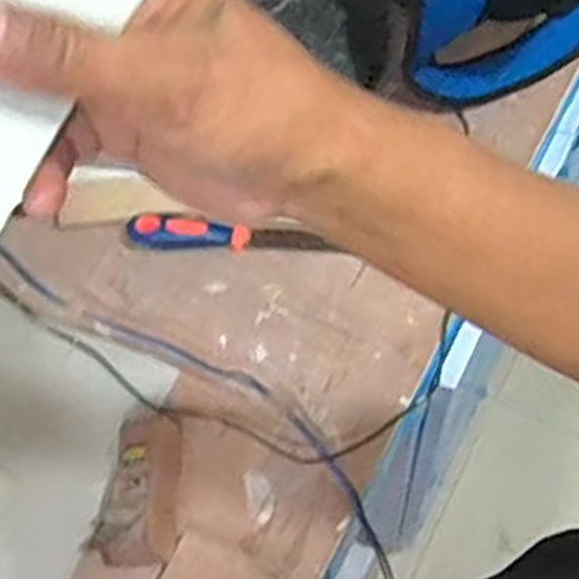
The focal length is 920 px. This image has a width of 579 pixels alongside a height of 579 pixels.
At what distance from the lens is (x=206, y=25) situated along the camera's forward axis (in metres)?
0.287

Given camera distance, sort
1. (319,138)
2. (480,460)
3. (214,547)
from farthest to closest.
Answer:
(480,460) → (214,547) → (319,138)

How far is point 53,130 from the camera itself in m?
0.294

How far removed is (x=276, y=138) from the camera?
0.297 metres

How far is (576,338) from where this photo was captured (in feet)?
1.199

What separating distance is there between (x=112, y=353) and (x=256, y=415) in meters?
0.136

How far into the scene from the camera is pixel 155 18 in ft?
0.946

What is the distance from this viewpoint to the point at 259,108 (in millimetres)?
293

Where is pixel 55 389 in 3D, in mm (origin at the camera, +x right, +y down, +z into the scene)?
(-198, 85, 784)

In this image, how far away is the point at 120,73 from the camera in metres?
0.275

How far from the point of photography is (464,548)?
1497 millimetres

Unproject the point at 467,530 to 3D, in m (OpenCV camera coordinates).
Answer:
(0.298, 0.404, 1.504)

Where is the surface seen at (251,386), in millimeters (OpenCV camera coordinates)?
(-30, 78, 732)

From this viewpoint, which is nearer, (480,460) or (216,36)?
(216,36)

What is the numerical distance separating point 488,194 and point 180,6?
0.417 feet

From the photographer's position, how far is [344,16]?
898 millimetres

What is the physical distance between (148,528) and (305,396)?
173 millimetres

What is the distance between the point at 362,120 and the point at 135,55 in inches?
3.21

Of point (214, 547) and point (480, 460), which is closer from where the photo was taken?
point (214, 547)

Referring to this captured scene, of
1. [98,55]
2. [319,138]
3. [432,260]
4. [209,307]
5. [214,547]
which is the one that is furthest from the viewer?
[209,307]

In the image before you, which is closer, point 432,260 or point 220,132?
point 220,132

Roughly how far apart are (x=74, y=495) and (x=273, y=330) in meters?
0.212

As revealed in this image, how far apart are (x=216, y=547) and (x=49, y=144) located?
47.0 centimetres
